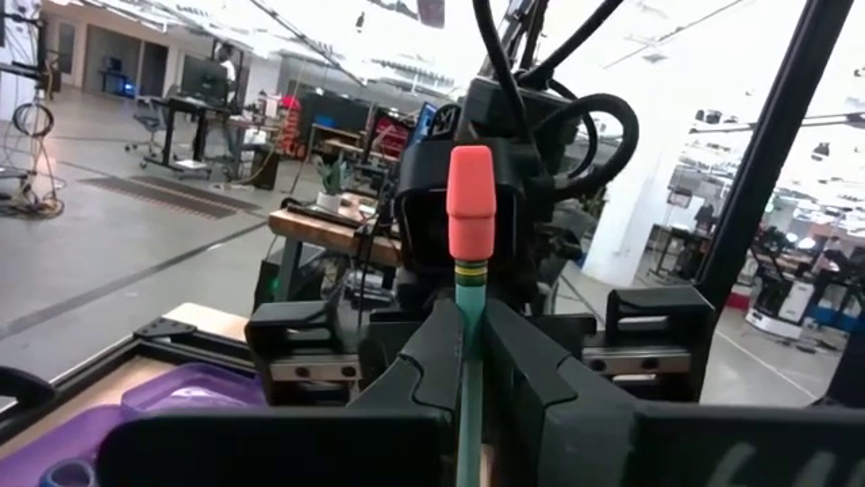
**Ignore everything else; how wide is the pink eraser? Give it in cm. Round it. Tell me briefly.**
Maybe 1 cm.

**Estimate depth: the purple case seen at (70, 441). Give it in cm. Round it. Answer in a sentence.**
I'd estimate 40 cm.

